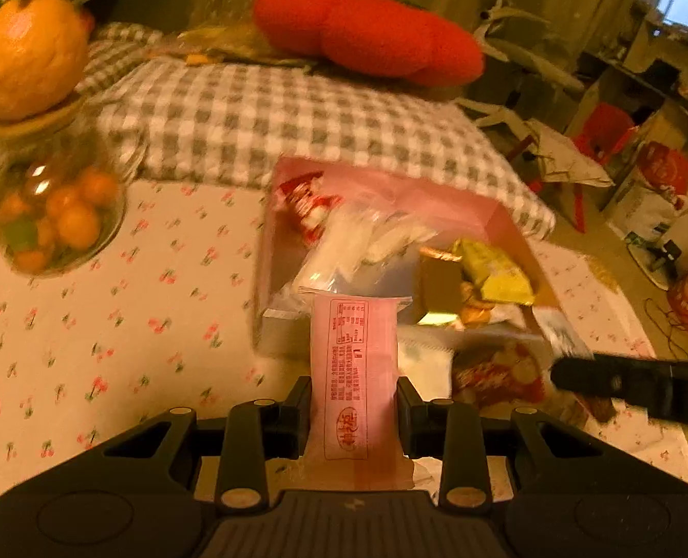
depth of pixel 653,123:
122 cm
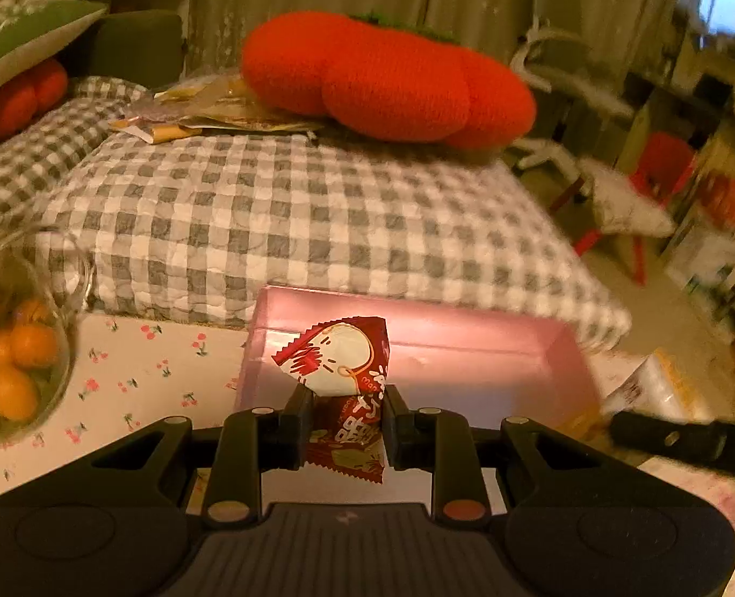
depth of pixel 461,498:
6 cm
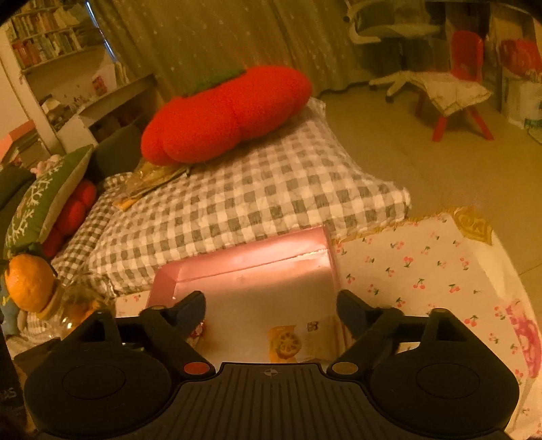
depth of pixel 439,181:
77 cm
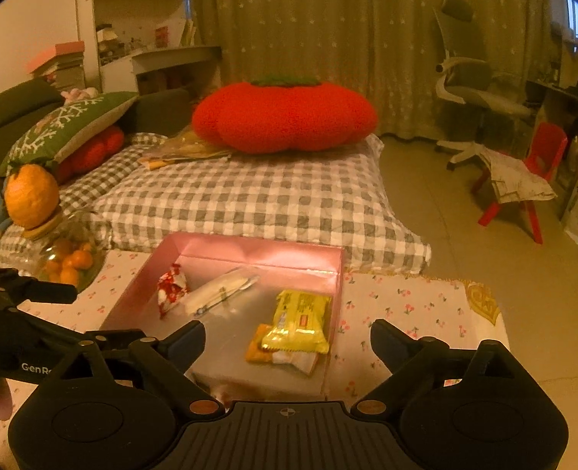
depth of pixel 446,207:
114 cm
